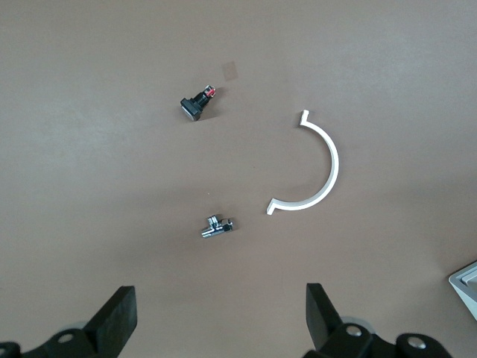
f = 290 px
**Question:** L/R offset to the curved strip from the tips? Tell me briefly.
**Answer:** For the curved strip: 2.9 inches right.

